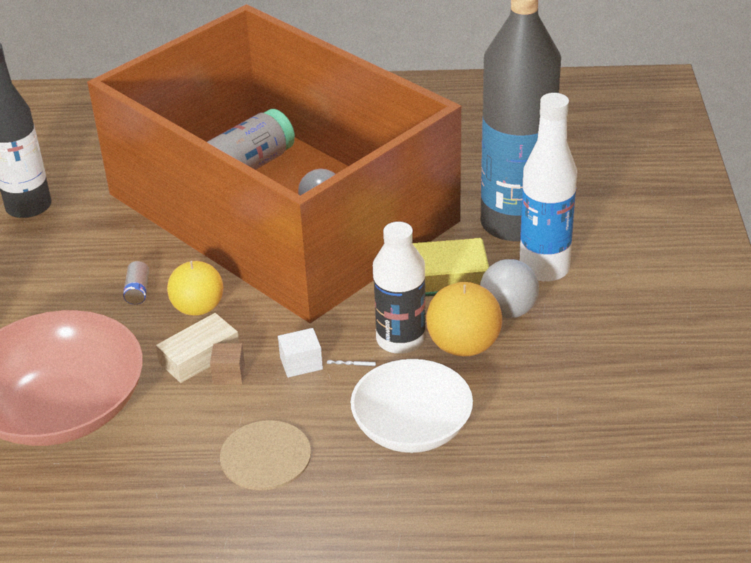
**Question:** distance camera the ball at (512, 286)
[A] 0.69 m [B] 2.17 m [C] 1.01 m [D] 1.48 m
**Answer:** [D]

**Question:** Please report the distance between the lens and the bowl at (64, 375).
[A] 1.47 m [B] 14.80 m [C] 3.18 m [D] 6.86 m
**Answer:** [A]

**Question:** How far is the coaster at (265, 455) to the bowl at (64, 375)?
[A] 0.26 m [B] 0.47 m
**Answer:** [A]

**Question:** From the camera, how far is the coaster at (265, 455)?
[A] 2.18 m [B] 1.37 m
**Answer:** [B]

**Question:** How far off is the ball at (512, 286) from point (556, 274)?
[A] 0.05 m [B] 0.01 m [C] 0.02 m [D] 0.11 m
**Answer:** [D]

